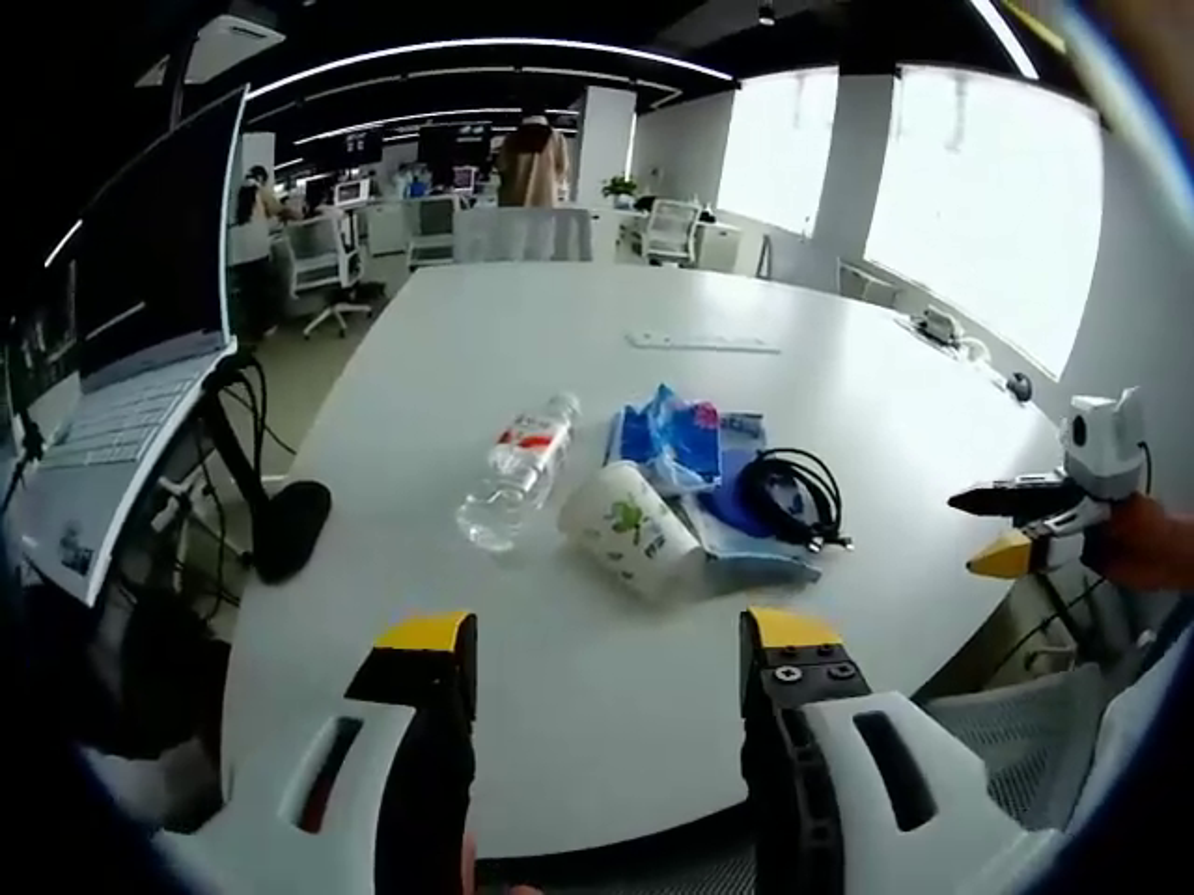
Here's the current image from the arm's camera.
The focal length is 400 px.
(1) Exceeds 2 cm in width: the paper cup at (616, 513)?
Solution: yes
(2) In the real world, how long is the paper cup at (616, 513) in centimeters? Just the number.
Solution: 8.3
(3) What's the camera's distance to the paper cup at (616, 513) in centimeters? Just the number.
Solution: 25.0
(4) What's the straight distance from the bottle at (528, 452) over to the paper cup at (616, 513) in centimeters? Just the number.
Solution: 8.5
